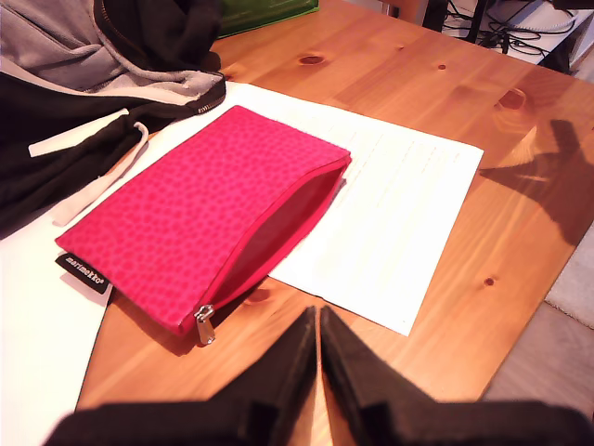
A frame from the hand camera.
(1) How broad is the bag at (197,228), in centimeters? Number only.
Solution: 12.8
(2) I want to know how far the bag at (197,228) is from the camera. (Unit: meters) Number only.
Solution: 0.297
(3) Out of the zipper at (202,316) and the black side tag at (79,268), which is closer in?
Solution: zipper
